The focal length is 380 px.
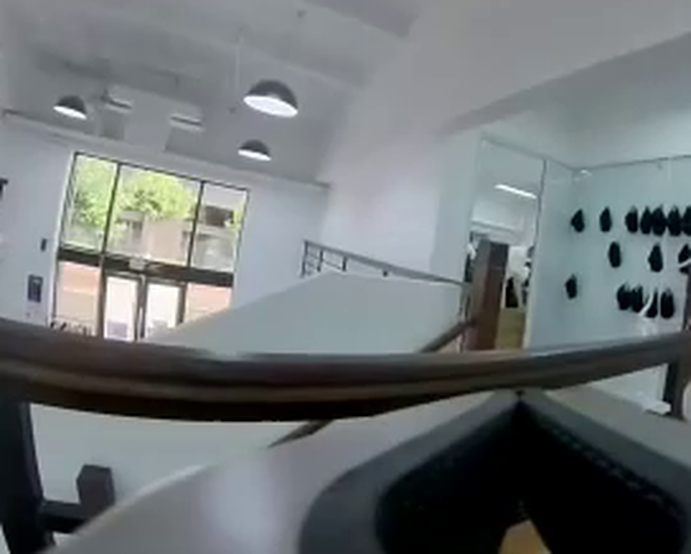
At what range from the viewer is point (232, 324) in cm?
209.0

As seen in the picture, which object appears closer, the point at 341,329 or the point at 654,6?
the point at 654,6

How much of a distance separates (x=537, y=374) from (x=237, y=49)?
17.820 feet

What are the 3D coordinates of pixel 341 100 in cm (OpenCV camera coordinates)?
(-18.1, -257.7, 553.3)

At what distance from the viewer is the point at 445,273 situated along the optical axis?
342.5 cm

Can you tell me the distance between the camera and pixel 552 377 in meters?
0.661

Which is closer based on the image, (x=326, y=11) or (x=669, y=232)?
(x=669, y=232)

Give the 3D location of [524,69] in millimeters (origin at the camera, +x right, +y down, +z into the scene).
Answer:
(989, -1244, 1898)

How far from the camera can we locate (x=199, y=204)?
645.5cm

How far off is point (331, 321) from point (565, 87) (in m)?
1.846

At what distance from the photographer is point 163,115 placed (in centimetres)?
567.2

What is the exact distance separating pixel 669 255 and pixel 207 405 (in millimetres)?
3662

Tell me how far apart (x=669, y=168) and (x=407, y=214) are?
8.700ft

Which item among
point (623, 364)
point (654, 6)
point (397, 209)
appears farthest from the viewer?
point (397, 209)

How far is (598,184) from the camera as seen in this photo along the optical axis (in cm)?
342.5

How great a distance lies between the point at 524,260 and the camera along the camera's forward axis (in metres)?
3.987

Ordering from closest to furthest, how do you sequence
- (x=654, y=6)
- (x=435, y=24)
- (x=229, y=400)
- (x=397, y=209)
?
(x=229, y=400) → (x=654, y=6) → (x=435, y=24) → (x=397, y=209)

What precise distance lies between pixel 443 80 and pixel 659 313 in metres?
2.906

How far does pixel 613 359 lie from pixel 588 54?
62.29 inches

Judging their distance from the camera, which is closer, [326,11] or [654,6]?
[654,6]

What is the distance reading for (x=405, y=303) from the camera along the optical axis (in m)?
2.294

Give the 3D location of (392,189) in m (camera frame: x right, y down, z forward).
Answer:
(0.481, -0.953, 4.192)

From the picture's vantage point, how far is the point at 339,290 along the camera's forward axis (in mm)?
2180
